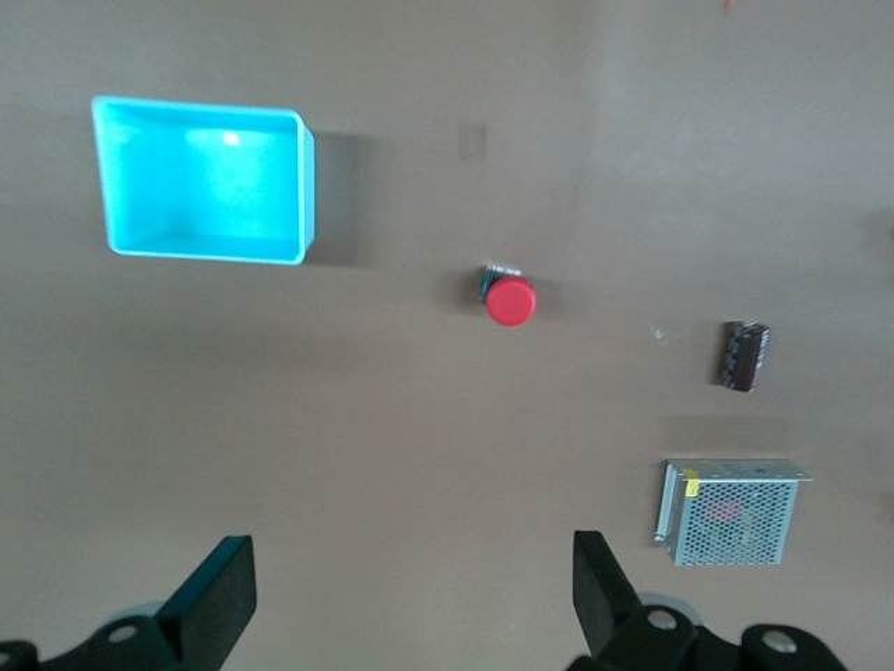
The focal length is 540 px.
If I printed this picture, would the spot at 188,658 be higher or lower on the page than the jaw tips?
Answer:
Lower.
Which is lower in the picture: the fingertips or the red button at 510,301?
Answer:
The fingertips.
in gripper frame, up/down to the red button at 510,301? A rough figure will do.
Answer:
Up by 7 cm.
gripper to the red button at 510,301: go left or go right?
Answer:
Right.
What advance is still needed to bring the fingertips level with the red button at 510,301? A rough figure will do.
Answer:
About 26 cm.
